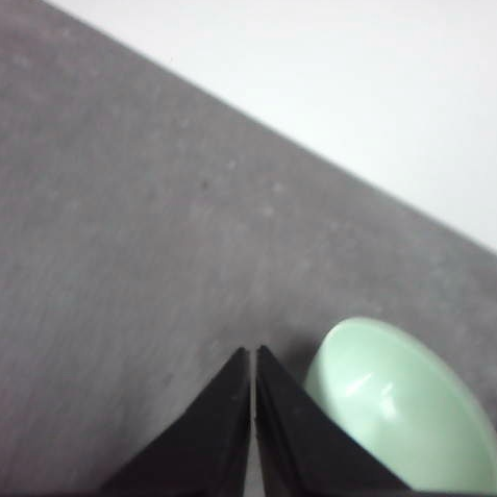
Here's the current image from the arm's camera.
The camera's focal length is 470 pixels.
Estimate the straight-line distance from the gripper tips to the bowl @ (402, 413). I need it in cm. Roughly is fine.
My estimate: 26 cm.
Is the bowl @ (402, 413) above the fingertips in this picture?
No.
